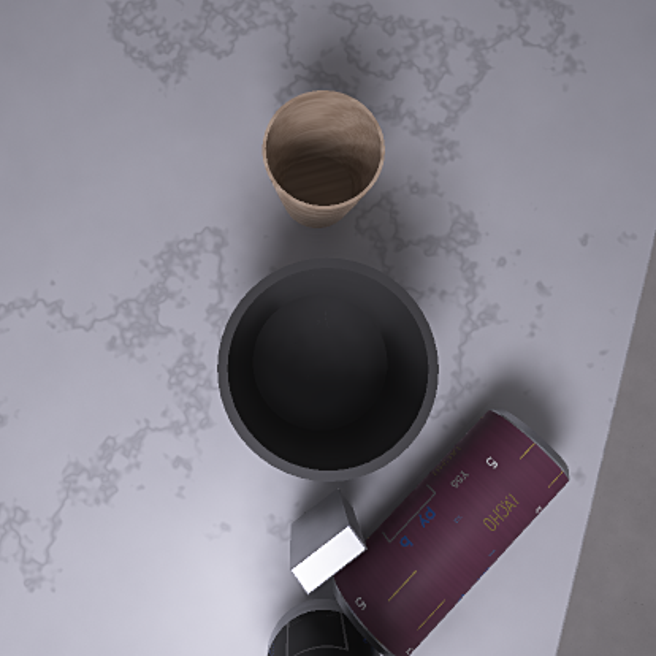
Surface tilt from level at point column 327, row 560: 0 deg
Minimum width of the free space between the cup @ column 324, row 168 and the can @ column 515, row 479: 5.3 inches
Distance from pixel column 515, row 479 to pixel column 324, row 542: 4.0 inches
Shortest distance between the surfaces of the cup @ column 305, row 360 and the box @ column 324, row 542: 1.0 inches
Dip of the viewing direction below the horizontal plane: 87 deg
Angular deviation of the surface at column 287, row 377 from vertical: 90 deg
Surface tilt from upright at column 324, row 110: 5 deg
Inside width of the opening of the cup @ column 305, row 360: 3.5 inches
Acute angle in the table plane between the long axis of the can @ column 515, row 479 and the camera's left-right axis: 45 deg
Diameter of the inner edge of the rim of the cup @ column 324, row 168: 2.2 inches
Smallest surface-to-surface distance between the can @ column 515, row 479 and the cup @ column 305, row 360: 1.5 inches
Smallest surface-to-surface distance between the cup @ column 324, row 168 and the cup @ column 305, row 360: 1.0 inches
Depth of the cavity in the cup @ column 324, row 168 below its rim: 3.0 inches
